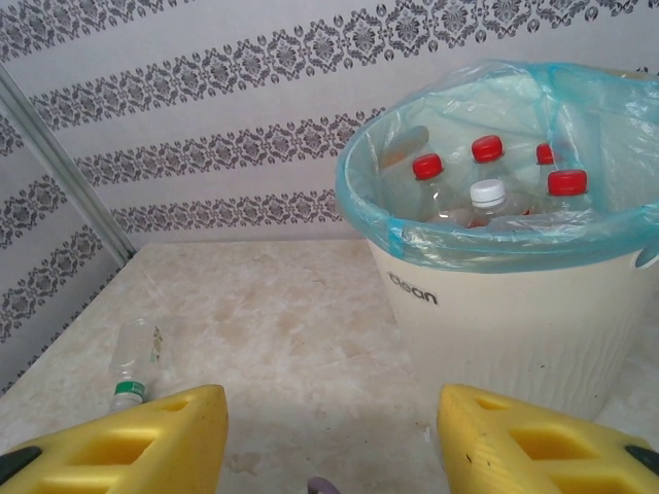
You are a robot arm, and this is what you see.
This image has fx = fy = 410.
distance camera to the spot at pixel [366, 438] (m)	0.470
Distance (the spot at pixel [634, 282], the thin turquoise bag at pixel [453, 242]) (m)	0.130
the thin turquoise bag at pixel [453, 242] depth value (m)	0.246
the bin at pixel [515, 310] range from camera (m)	0.274
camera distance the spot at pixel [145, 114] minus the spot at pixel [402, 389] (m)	0.227
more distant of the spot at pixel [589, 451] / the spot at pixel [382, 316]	spot at pixel [382, 316]
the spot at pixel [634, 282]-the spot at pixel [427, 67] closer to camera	spot at pixel [634, 282]
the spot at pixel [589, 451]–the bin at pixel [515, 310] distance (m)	0.228
